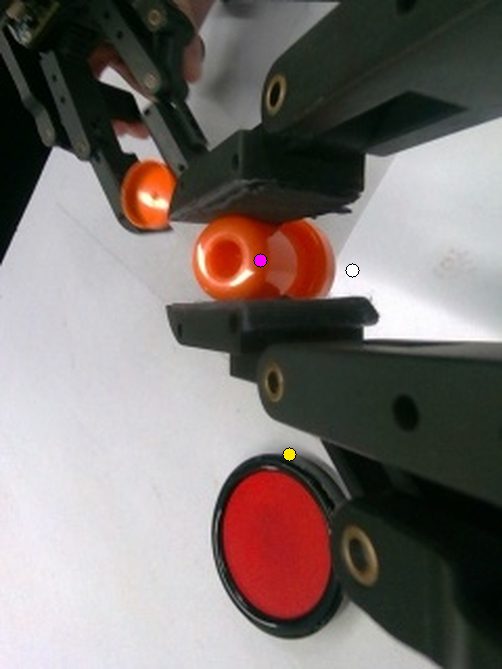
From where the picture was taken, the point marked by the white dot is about 0.206 m away.
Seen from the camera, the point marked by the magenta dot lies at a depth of 0.096 m.
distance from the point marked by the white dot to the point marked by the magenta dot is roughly 0.119 m
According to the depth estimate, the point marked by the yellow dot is 0.211 m from the camera.
